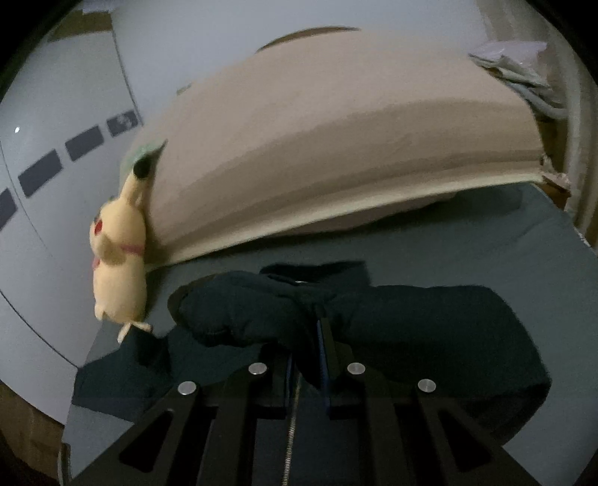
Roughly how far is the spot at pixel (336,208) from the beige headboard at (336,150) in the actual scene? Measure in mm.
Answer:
105mm.
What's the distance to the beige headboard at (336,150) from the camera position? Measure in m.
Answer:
0.335m.
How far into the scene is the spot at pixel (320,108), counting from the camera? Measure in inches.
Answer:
12.6in.
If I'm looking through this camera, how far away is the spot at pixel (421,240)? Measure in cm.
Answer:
39.8cm.
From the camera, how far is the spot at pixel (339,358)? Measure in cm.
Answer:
9.1cm.
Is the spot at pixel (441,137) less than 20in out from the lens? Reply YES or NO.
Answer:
YES.
